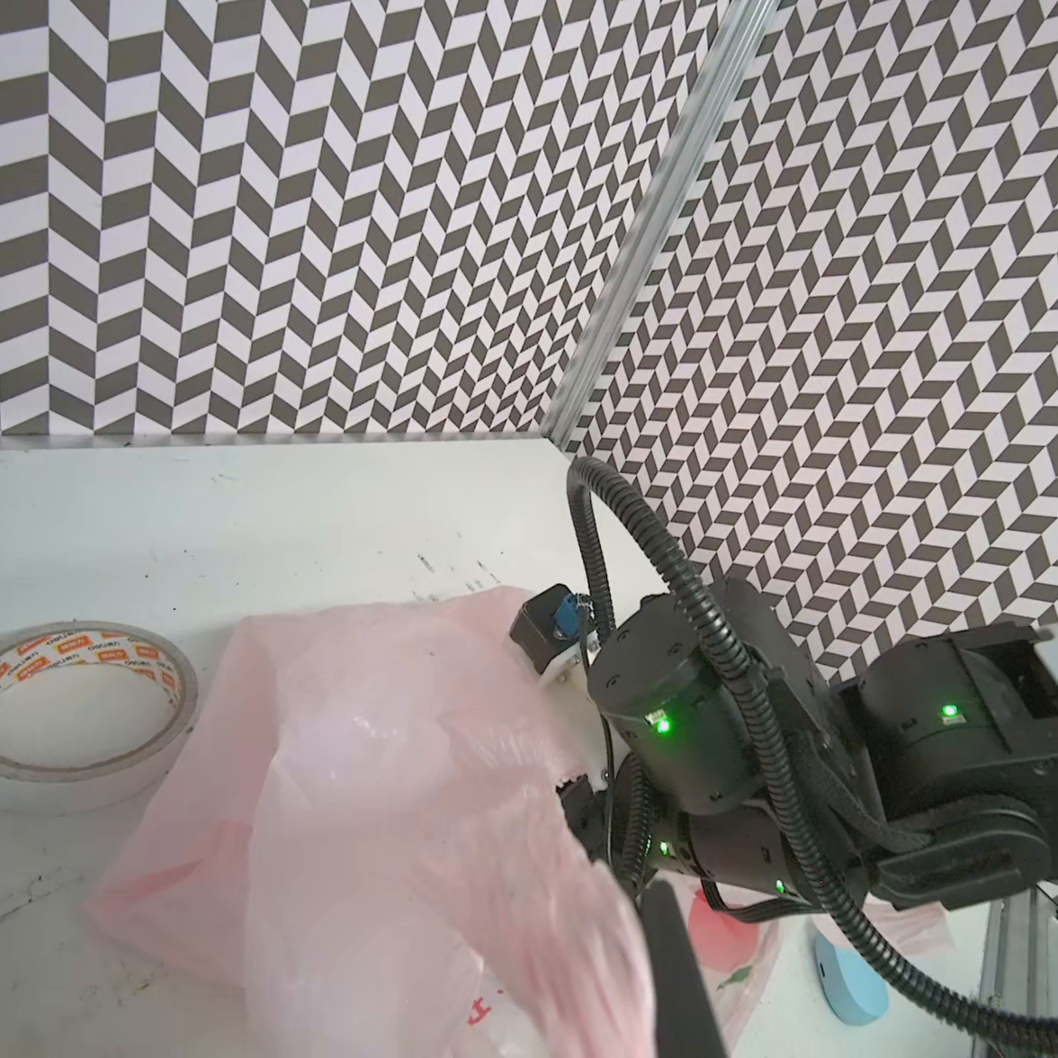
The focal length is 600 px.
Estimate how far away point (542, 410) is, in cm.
80.4
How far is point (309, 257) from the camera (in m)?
0.470
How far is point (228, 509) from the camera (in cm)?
44.1
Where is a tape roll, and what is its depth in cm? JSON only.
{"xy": [15, 785], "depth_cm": 25.9}
